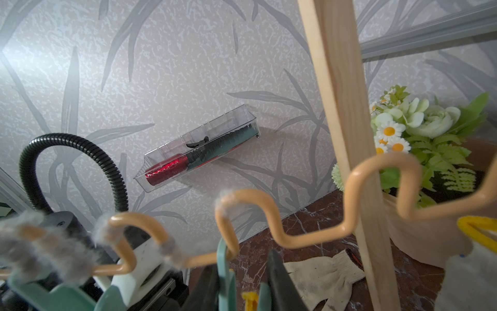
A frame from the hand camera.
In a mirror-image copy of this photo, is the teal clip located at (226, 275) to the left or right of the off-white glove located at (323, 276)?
right

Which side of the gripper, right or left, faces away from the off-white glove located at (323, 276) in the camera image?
left

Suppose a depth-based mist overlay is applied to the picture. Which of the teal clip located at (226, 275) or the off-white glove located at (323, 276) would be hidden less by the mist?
the teal clip

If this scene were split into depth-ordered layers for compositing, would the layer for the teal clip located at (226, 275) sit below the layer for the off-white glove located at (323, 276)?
no

